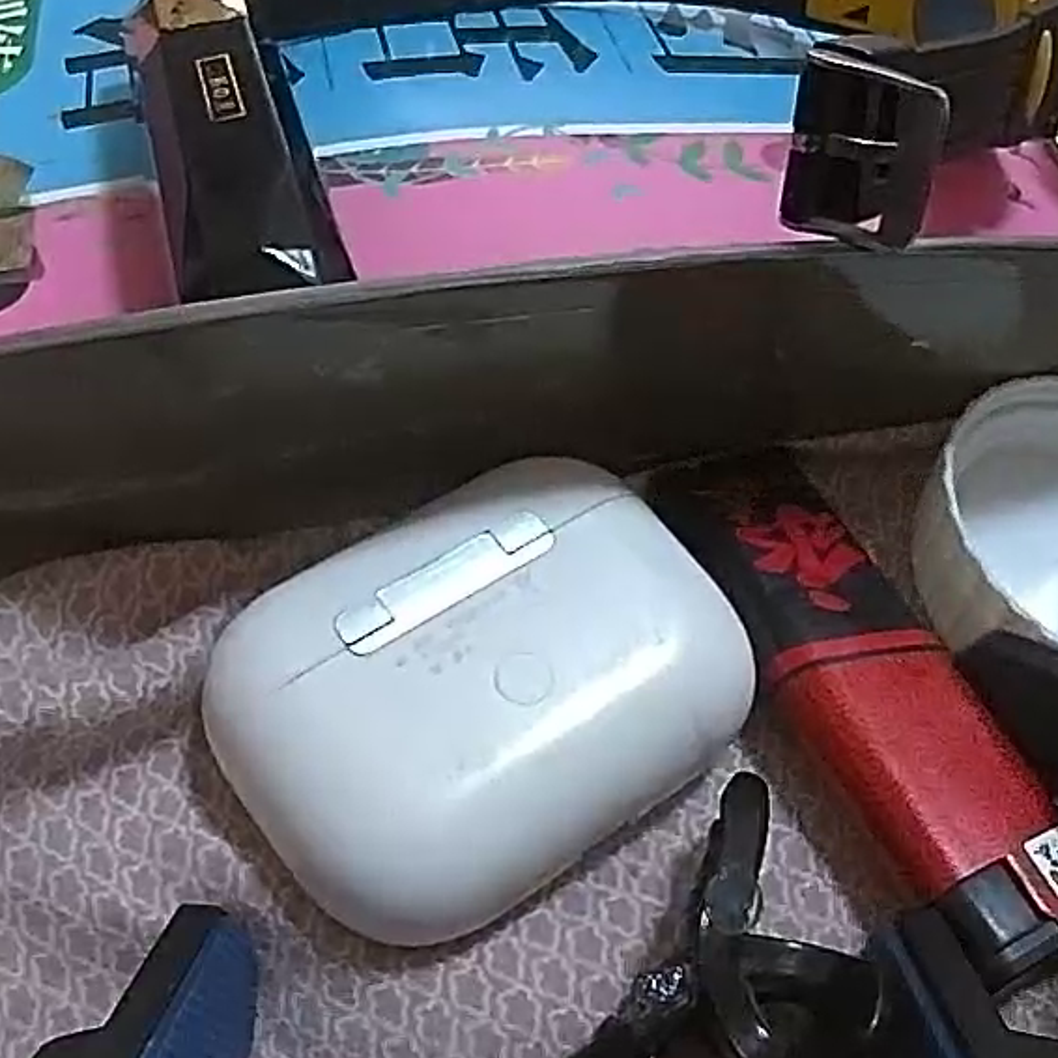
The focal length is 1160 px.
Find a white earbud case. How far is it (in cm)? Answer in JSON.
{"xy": [485, 688], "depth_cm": 12.0}
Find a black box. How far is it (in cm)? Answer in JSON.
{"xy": [242, 148], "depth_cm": 12.8}
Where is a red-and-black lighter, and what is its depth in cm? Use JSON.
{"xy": [888, 688], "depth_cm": 13.3}
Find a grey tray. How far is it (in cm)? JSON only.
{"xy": [402, 445], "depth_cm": 13.0}
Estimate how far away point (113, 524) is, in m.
0.13
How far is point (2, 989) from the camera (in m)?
0.10
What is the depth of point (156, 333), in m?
0.10
